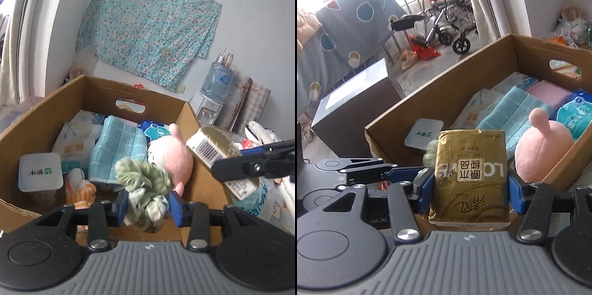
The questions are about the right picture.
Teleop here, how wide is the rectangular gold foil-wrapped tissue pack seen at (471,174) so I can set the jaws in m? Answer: 0.043 m.
